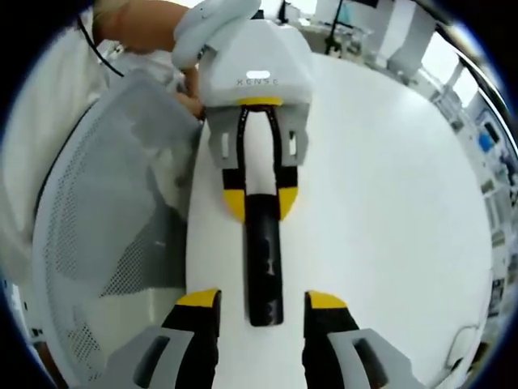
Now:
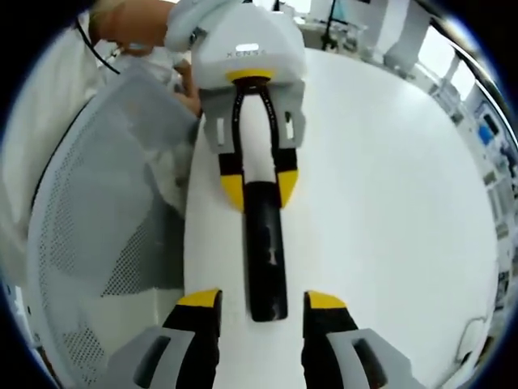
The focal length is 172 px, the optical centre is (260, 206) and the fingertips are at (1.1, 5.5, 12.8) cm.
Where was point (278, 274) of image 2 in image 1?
[276, 283]
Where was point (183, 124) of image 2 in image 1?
[185, 129]
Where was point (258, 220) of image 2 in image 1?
[258, 231]
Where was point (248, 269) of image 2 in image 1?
[248, 277]
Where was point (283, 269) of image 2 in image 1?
[280, 278]
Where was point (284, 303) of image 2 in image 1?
[280, 309]
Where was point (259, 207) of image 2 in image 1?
[259, 219]
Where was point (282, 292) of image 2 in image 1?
[279, 299]
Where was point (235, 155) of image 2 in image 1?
[239, 170]
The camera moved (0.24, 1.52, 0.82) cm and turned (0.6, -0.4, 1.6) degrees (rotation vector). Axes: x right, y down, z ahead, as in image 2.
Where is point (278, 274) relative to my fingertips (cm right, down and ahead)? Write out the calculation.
In image 1: (276, 283)
Lens distortion: too large to triangulate
Depth by eye ≈ 16.9 cm
Right of the camera ≈ 1.9 cm
Down from the camera ≈ 7.2 cm
From the fingertips = (right, down, depth) − fingertips = (1.9, 7.2, 16.9) − (1.1, 5.5, 12.8) = (0.8, 1.7, 4.1) cm
Is that point where the fingertips would close? no
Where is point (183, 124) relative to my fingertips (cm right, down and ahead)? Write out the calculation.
In image 1: (185, 129)
Lens distortion: too large to triangulate
Depth by eye ≈ 24.1 cm
Right of the camera ≈ -12.8 cm
Down from the camera ≈ -13.7 cm
From the fingertips = (right, down, depth) − fingertips = (-12.8, -13.7, 24.1) − (1.1, 5.5, 12.8) = (-13.9, -19.2, 11.3) cm
Is that point where the fingertips would close? no
